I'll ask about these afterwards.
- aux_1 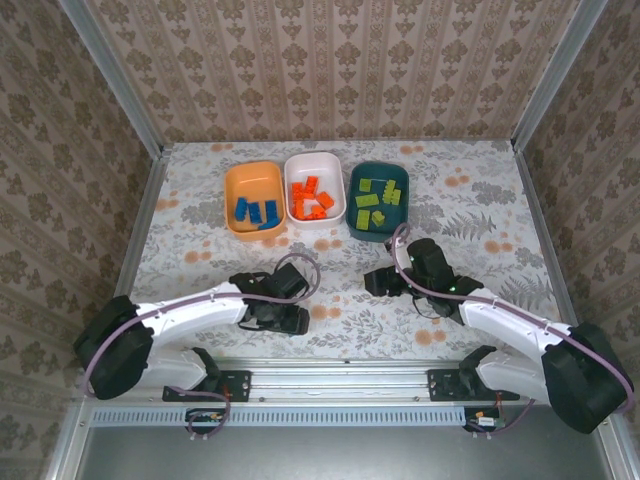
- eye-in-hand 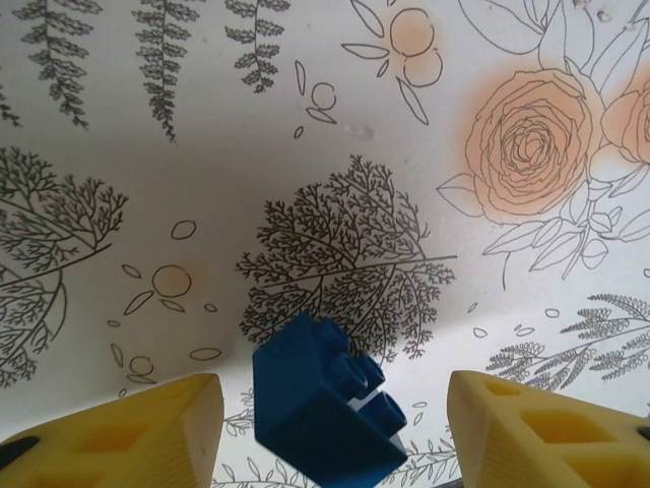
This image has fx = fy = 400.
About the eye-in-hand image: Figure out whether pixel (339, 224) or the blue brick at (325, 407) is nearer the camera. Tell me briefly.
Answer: Going with the blue brick at (325, 407).
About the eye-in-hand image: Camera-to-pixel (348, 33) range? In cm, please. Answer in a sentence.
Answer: Pixel (348, 33) sits about 8.7 cm away.
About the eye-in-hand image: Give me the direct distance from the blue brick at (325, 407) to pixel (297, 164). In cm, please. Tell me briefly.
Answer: Estimated: 5.4 cm.
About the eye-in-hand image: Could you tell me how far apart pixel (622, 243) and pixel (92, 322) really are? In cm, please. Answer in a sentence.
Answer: That's roughly 15.2 cm.
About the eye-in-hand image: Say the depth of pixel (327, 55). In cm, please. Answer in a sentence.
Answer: It's roughly 8.8 cm from the lens.
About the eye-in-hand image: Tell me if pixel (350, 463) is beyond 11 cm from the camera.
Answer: no
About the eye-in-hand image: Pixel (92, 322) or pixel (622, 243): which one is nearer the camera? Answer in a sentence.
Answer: Pixel (92, 322) is nearer the lens.
